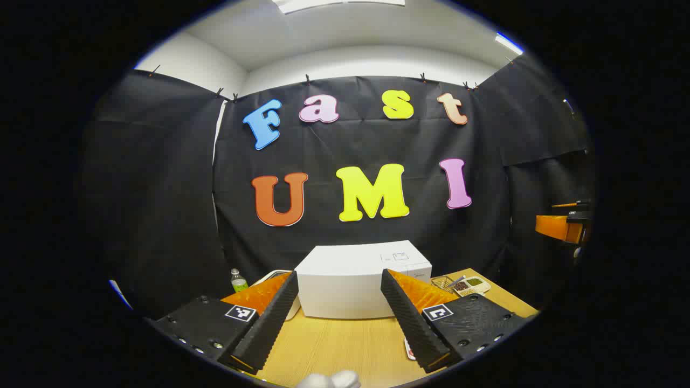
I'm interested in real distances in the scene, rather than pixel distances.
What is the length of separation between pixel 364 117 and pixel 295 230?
0.733 meters

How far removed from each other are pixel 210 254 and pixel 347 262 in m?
0.741

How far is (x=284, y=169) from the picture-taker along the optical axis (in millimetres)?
791

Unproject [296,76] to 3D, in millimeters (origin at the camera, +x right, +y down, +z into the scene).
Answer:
(-308, -888, 827)

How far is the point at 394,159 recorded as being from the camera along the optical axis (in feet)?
2.606

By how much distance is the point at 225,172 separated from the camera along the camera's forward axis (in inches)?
30.21

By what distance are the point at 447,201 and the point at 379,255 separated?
487 mm

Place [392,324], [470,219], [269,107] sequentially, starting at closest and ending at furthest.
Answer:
[392,324] → [470,219] → [269,107]

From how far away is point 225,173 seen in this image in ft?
2.516

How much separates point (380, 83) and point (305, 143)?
24.54 inches

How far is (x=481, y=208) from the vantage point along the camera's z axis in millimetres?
696

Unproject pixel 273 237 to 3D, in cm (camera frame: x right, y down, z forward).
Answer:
(-34.2, 22.5, 76.3)

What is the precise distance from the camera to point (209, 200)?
27.92 inches

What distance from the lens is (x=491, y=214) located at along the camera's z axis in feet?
2.176

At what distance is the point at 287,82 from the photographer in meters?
0.824

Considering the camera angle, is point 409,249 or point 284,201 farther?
point 284,201

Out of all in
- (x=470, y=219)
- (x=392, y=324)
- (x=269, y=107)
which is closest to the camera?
(x=392, y=324)

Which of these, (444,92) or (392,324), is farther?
(444,92)

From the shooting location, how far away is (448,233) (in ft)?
2.368

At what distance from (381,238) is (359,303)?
0.409 metres

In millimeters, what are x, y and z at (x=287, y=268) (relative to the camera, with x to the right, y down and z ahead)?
(-278, 401, 756)

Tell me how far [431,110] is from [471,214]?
27.29 inches
